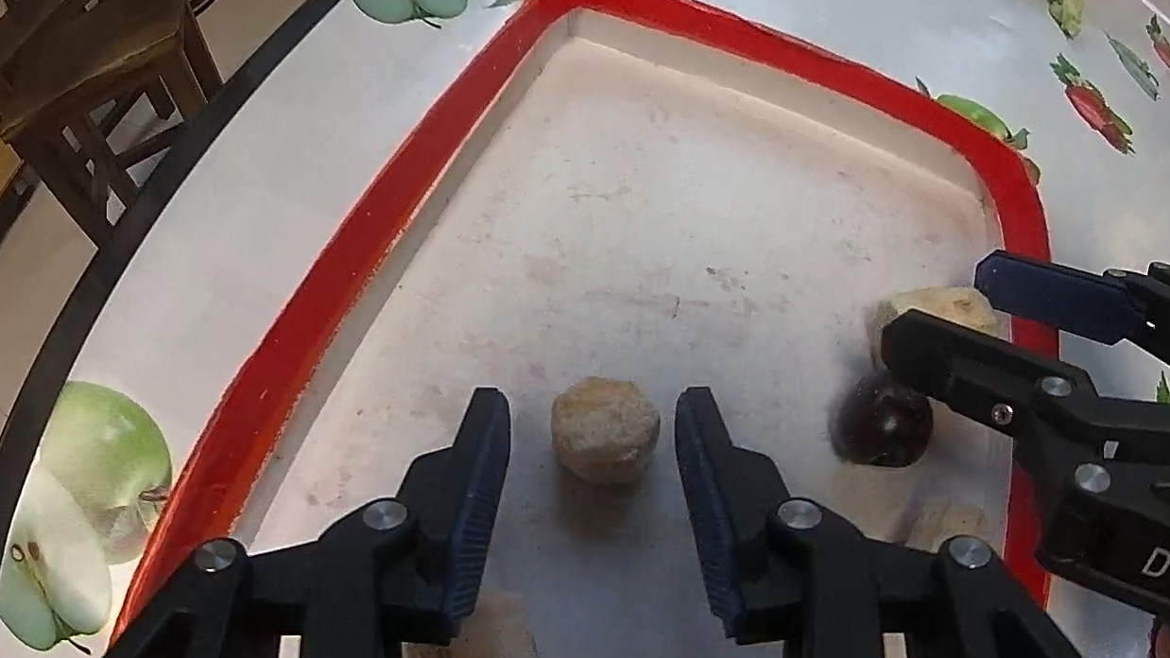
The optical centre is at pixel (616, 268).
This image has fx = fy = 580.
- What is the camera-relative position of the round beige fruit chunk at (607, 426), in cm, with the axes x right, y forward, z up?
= [0.4, 12.6, -3.8]
